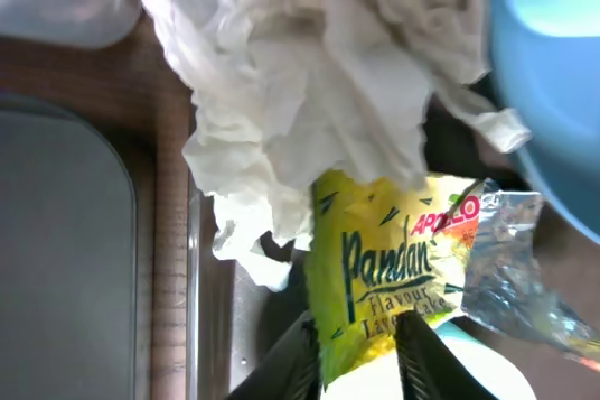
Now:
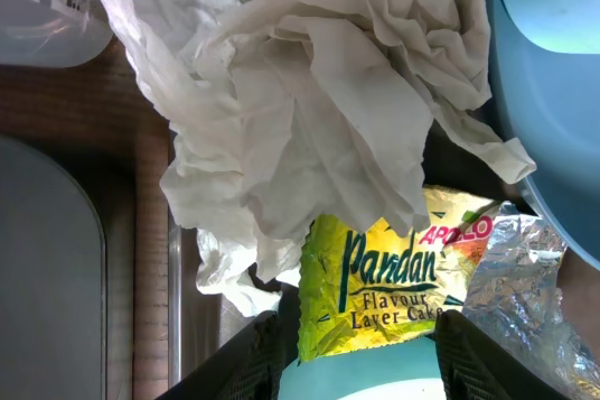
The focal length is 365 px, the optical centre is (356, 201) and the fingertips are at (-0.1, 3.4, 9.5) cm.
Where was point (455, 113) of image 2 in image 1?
[454, 87]
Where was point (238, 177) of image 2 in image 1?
[254, 147]
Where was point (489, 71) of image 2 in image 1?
[486, 47]
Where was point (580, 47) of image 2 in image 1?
[577, 28]
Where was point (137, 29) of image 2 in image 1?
[166, 5]
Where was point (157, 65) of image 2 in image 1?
[184, 37]
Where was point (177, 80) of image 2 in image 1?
[202, 52]
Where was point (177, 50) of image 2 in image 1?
[200, 28]
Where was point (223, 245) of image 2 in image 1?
[238, 213]
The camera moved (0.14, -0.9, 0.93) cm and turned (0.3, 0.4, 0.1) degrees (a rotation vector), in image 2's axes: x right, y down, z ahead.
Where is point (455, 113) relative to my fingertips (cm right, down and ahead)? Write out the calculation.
In image 1: (454, 87)
Lens distortion: small
With the camera's turn undone = (454, 87) rotated by (-0.3, -0.4, -0.1) degrees = (451, 89)
Parallax in y = 89 - 113 = -24 px
Pixels from centre = 89 - 201 = -112 px
Depth = (focal length * move down - pixels from centre * move ahead) / parallax = (365 * (-0.9) - (-112) * 0.93) / (-24) = (-328.5 - (-104.16)) / (-24) = -224.34 / (-24) = 9.3 cm
Right of the camera = (x - centre x) * depth / focal length = (455 - 356) * 9.3 / 365 = 2.5 cm
Down from the camera = (y - centre y) * depth / focal length = (113 - 201) * 9.3 / 365 = -2.2 cm
From the fingertips = (right, down, depth) - fingertips = (2.5, -2.2, 9.3) - (-0.1, 3.4, 9.5) = (2.6, -5.6, -0.2) cm
Between the fingers? no
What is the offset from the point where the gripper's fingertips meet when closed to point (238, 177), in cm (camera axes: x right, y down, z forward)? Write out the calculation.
In image 1: (254, 147)
Lens distortion: small
With the camera's turn undone = (254, 147) rotated by (-0.3, -0.4, -0.1) degrees = (251, 149)
Parallax in y = 149 - 177 = -28 px
Pixels from centre = 149 - 201 = -52 px
Depth = (focal length * move down - pixels from centre * move ahead) / parallax = (365 * (-0.9) - (-52) * 0.93) / (-28) = (-328.5 - (-48.36)) / (-28) = -280.14 / (-28) = 10.0 cm
Right of the camera = (x - centre x) * depth / focal length = (238 - 356) * 10.0 / 365 = -3.2 cm
Down from the camera = (y - centre y) * depth / focal length = (177 - 201) * 10.0 / 365 = -0.7 cm
From the fingertips = (right, down, depth) - fingertips = (-3.2, -0.7, 10.0) - (-0.1, 3.4, 9.5) = (-3.1, -4.1, 0.5) cm
Between the fingers? no
